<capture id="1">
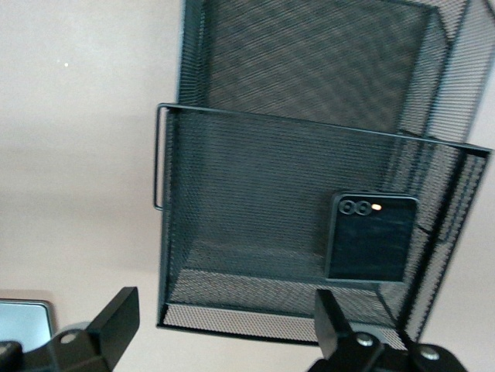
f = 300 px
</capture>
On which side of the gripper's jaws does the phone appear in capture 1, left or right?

Right.

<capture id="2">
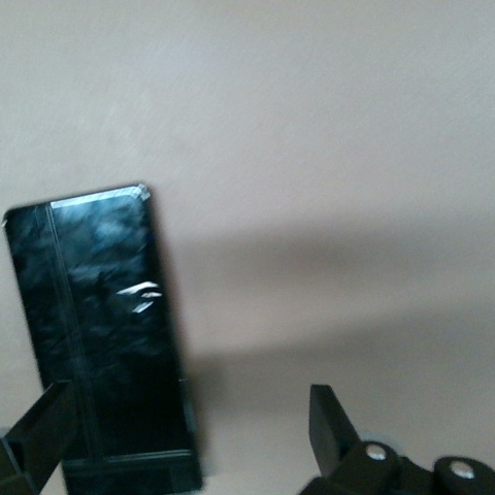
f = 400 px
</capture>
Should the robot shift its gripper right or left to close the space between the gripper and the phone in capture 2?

Left.

